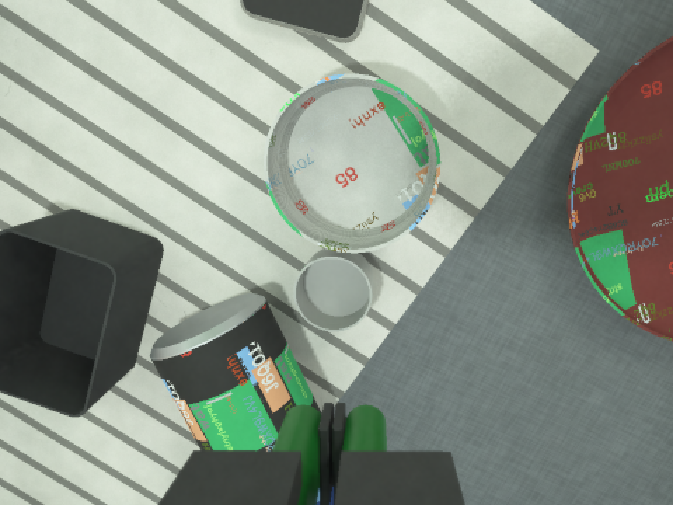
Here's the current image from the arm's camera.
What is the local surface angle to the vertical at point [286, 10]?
90 degrees
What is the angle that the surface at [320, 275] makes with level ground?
0 degrees
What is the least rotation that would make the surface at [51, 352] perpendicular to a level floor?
2 degrees
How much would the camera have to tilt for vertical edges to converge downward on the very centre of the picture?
16 degrees
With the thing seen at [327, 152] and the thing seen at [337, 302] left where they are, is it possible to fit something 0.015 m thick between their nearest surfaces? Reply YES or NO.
NO
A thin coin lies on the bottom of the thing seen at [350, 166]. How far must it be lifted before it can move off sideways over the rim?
0.039 m
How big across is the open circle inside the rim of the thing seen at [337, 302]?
0.044 m
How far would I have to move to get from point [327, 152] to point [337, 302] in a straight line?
0.094 m
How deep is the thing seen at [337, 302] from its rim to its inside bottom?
0.022 m
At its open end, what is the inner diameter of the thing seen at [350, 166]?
0.091 m
